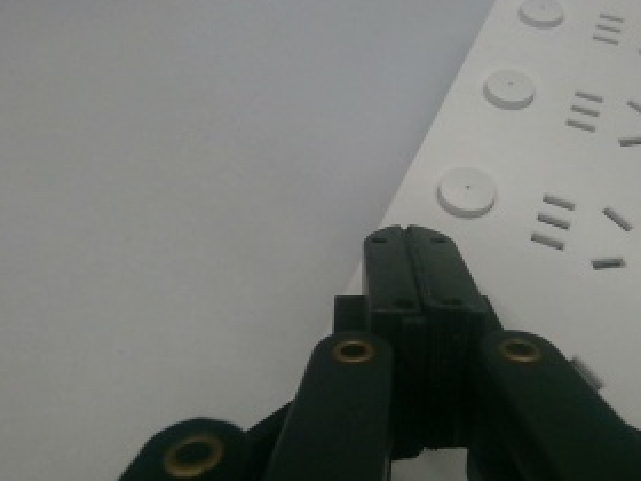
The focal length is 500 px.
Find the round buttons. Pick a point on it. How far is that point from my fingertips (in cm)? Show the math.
Where the fingertips would meet: pixel (389, 269), depth ≈ 11.2 cm
Round buttons: pixel (465, 191), depth ≈ 13.0 cm
Ahead = object depth − fingertip depth = 13.0 − 11.2 = 1.8 cm
Right of the fingertips ≈ 2.1 cm
Down from the fingertips ≈ -1.9 cm
Distance = √(ahead² + right² + down²) = √(1.8² + 2.1² + (-1.9)²) = 3.4 cm
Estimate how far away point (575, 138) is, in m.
0.142
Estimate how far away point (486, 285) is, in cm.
9.5
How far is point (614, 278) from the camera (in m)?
0.116
